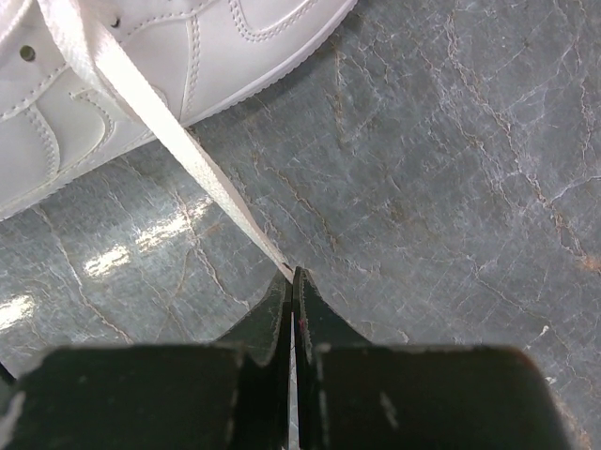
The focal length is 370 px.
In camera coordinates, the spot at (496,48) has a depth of 20.5 centimetres.
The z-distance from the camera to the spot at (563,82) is 21.6 centimetres.
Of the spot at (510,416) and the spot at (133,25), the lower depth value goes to the spot at (510,416).
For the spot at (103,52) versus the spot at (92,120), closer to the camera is the spot at (103,52).
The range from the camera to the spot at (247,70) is 15.5 centimetres.
